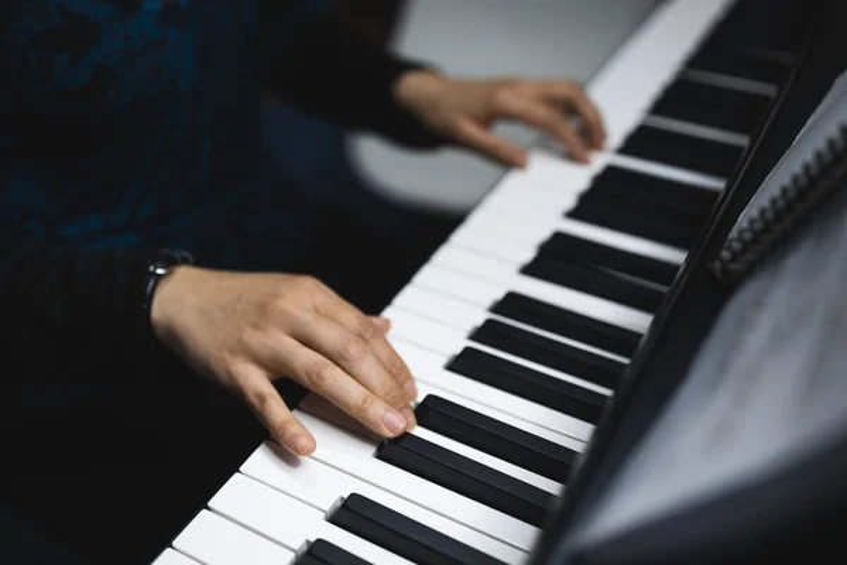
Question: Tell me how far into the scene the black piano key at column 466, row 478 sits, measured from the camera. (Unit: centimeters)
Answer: 63.9

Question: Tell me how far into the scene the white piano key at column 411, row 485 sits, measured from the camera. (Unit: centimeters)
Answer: 63.7

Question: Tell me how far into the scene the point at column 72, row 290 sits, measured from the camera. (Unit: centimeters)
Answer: 71.6

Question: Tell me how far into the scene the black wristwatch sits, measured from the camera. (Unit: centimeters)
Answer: 72.4

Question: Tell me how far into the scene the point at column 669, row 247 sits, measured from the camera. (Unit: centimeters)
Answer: 80.7

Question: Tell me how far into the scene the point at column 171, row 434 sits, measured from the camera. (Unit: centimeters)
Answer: 81.2

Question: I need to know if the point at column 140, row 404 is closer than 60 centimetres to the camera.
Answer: no

